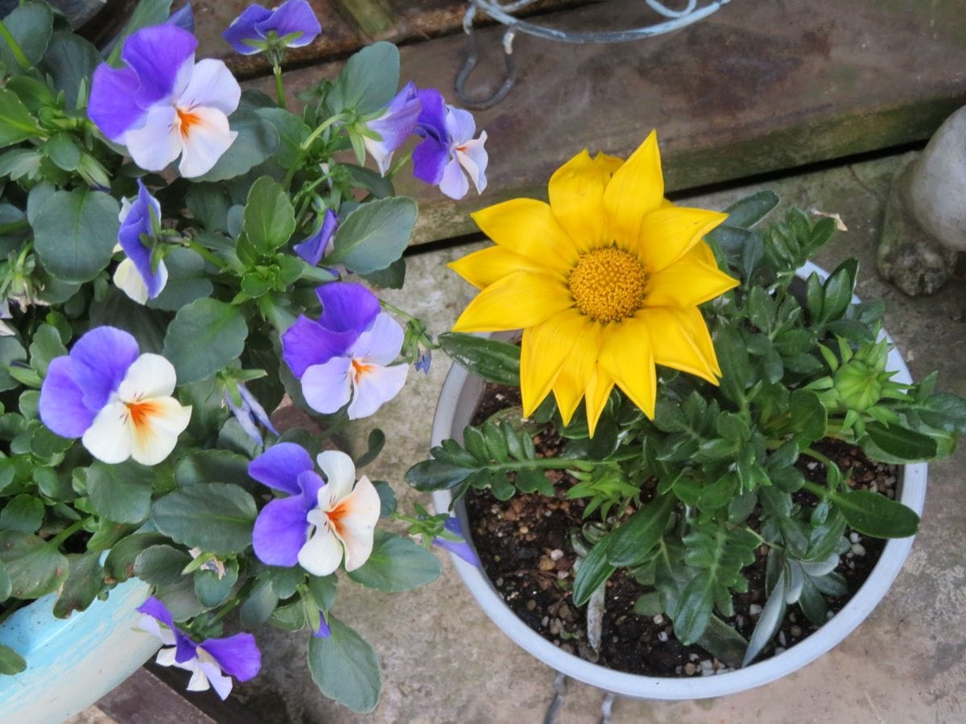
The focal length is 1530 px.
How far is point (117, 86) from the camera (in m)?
0.37
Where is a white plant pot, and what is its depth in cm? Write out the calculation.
Pixel: (671, 689)
Edge pixels: (435, 507), (868, 611)
Span in the image = √((868 - 435)² + (611 - 507)²) = 445 px
Real span ≈ 15.4 cm
Depth = focal length · real span / span in the image = 1530 · 15.4 / 445 = 52.9 cm
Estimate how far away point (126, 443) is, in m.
0.38
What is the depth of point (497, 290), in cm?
43.2
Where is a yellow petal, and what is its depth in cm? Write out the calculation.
Pixel: (515, 303)
Edge pixels: (453, 324), (566, 288)
Span in the image = √((566 - 453)² + (324 - 288)²) = 119 px
Real span ≈ 3.4 cm
Depth = focal length · real span / span in the image = 1530 · 3.4 / 119 = 43.7 cm
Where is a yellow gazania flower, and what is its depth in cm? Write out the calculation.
Pixel: (598, 283)
Edge pixels: (563, 419), (653, 132)
Span in the image = √((653 - 563)² + (419 - 132)²) = 301 px
Real span ≈ 8.5 cm
Depth = focal length · real span / span in the image = 1530 · 8.5 / 301 = 43.2 cm
